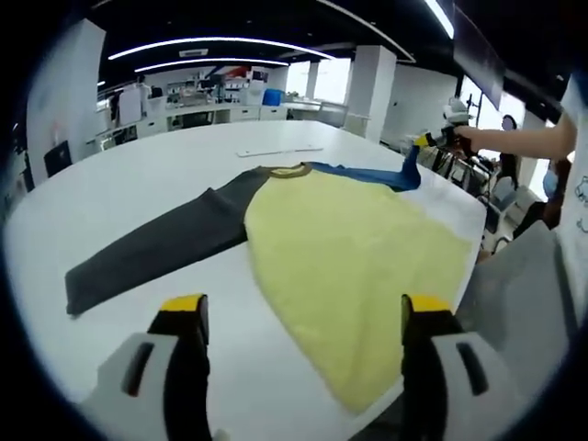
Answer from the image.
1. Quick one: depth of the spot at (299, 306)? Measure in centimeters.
18.5 centimeters
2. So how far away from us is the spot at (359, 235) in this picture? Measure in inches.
11.4 inches
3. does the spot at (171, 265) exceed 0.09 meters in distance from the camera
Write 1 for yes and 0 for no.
1
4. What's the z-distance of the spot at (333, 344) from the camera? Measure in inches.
6.0 inches
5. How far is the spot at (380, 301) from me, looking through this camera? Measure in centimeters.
19.5 centimeters
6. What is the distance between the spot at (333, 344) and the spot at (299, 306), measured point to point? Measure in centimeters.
5.4 centimeters
